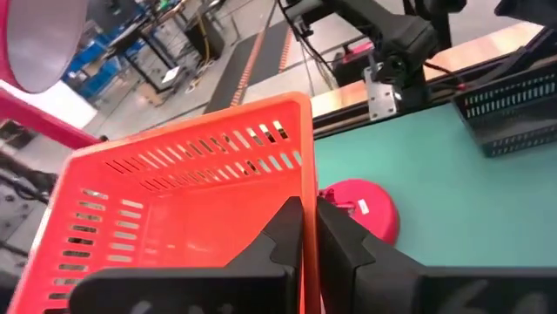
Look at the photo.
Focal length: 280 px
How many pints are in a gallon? There are eight pints in a gallon.
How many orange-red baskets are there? One
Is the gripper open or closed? The gripper is closed on the rim of the orange-red basket.
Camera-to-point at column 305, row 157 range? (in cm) 10.6 centimetres
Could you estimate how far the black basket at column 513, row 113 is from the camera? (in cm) 40.9 centimetres
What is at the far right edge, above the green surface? a black basket
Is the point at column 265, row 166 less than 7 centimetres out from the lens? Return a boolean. False
